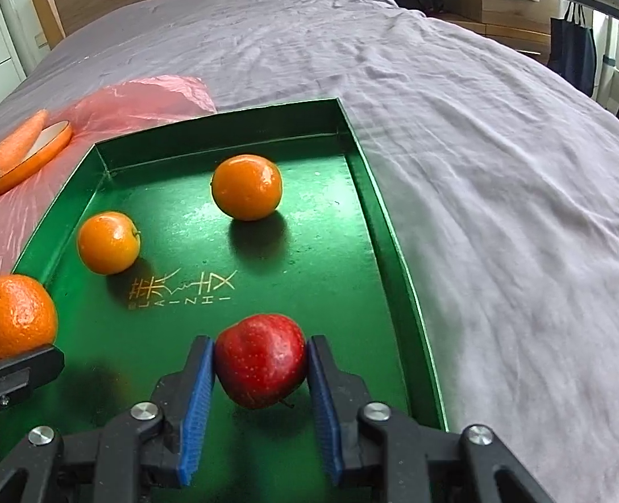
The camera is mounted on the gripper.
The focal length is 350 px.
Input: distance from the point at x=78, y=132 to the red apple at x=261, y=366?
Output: 0.454 m
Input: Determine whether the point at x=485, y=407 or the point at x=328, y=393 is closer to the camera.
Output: the point at x=328, y=393
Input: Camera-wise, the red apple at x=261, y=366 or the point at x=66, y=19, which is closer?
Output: the red apple at x=261, y=366
